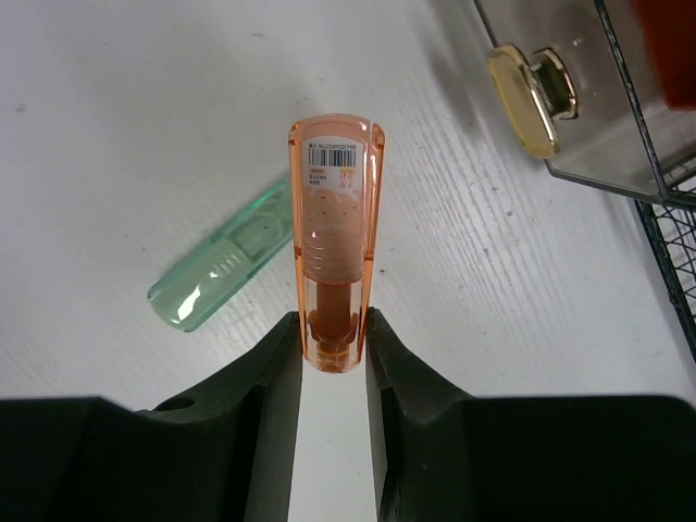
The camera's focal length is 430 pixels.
How long would the gold knob located at (537, 95) be if I held it up to a ruler, in metres? No need to be exact.
Answer: about 0.03 m
width of the gold knob located at (537, 95), in metres? No need to be exact.
Answer: about 0.02 m
Does the gold knob located at (537, 95) or the small translucent green plastic tube located at (211, 274) sit farther from the camera?
Answer: the small translucent green plastic tube
